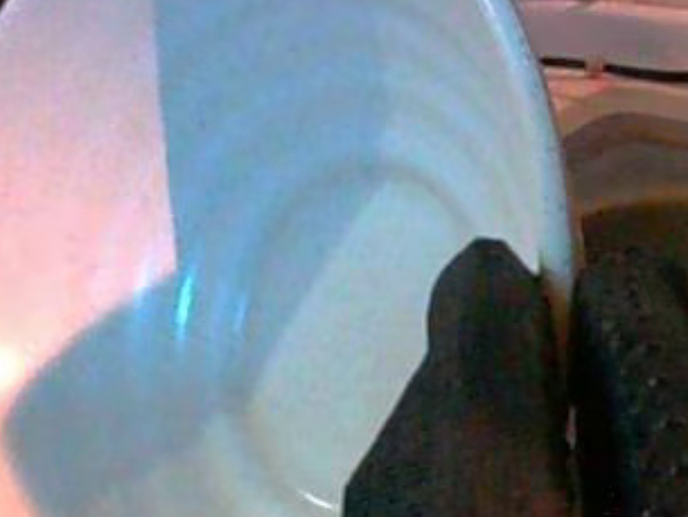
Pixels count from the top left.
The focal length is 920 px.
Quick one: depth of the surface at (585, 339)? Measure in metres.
0.081 metres
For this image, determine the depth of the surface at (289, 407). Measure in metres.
0.188 metres
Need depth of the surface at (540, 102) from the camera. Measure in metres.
0.096 metres
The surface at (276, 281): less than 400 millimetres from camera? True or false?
true
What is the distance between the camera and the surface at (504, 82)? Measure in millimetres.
98 millimetres
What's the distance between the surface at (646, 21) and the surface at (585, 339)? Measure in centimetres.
43.6 centimetres
